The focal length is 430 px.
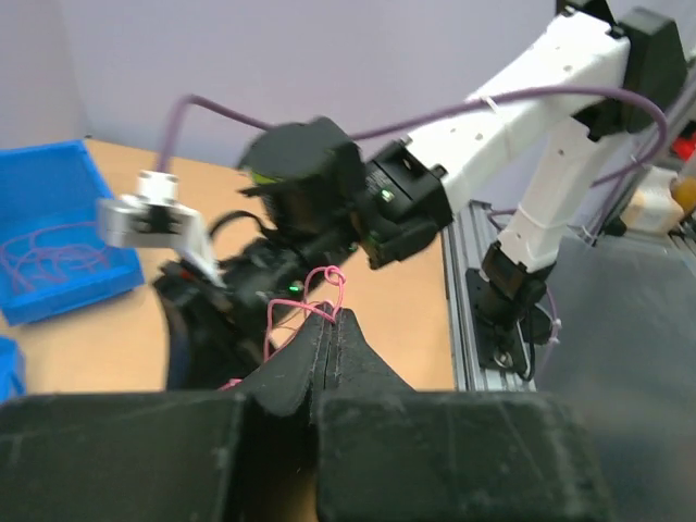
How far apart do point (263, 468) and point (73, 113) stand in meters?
0.952

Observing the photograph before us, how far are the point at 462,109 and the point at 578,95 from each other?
94mm

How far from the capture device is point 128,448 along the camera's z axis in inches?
1.23

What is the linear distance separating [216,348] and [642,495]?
1.771 ft

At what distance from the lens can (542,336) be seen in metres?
0.657

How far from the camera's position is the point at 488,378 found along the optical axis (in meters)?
0.586

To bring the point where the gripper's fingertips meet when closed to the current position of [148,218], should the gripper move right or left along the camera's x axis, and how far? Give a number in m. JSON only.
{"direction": "left", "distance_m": 0.109}

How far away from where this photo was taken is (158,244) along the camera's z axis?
0.818 feet

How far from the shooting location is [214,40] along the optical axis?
71.2 centimetres

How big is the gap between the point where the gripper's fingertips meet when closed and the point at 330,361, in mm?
56

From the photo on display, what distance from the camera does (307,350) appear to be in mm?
100

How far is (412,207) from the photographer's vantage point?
0.320 metres

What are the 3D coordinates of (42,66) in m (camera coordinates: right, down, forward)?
(-0.503, -0.327, 0.688)

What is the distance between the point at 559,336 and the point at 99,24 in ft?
3.009

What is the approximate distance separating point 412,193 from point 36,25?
0.711 metres

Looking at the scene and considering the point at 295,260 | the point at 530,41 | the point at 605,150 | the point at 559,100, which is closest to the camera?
the point at 295,260

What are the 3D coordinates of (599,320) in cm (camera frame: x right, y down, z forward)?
(42.2, 9.0, 71.6)

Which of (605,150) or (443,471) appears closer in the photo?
(443,471)

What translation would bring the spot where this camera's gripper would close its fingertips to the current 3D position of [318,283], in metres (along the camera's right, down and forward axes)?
(-0.019, -0.004, 0.174)

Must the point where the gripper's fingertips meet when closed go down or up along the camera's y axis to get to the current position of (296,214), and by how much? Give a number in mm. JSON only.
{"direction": "up", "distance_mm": 51}

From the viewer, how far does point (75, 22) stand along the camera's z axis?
0.710 metres

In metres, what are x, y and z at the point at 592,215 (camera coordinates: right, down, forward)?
(0.495, -0.106, 0.868)

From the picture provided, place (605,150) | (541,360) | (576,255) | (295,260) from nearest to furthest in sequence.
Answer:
(295,260), (605,150), (541,360), (576,255)

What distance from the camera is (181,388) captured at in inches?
11.46

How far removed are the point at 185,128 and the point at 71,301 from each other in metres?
0.441

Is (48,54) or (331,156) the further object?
(48,54)
